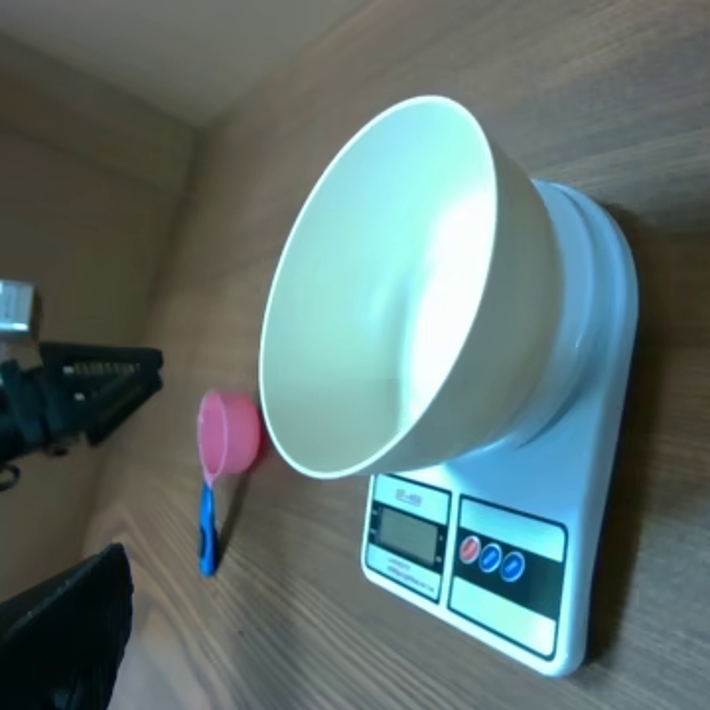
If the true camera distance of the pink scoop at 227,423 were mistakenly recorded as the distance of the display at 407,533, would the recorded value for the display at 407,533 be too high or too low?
Too high
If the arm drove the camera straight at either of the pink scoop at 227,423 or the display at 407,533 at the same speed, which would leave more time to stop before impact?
The pink scoop
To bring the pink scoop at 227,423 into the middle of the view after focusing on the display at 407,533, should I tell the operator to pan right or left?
Left
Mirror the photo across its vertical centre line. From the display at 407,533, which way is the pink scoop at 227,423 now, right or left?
Right
